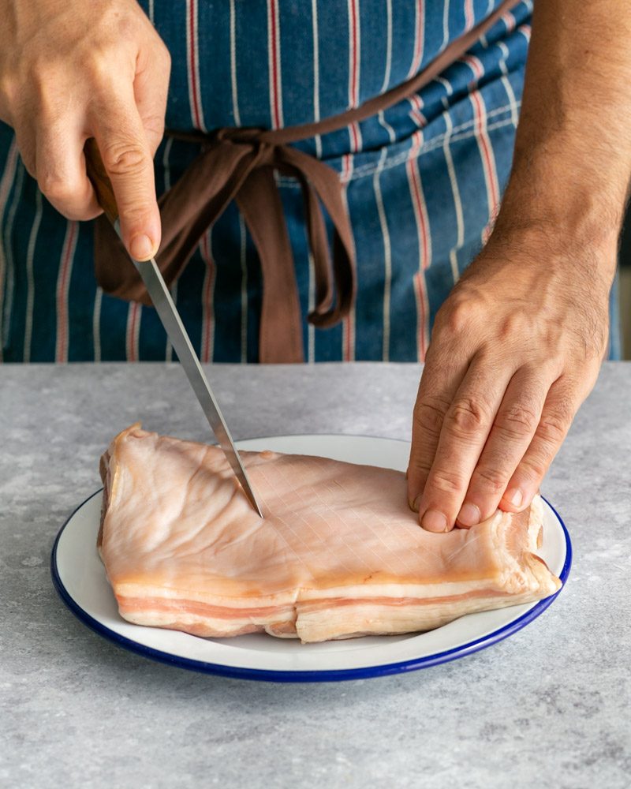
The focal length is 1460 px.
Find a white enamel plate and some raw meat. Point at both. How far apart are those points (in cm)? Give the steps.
White enamel plate: at (288, 652), depth: about 69.8 cm
Raw meat: at (297, 547), depth: about 73.7 cm
Offset in the image plane: about 4.6 cm
Depth offset = 73.7 - 69.8 = 3.9 cm
Total distance = sqrt(offset in the image plane^2 + depth offset^2) = sqrt(4.6^2 + 3.9^2) = 6.0 cm
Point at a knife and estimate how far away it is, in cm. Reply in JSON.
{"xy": [172, 323], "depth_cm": 78.2}
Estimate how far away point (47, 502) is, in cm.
88.2
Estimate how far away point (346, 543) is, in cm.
73.7
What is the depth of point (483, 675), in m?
0.705
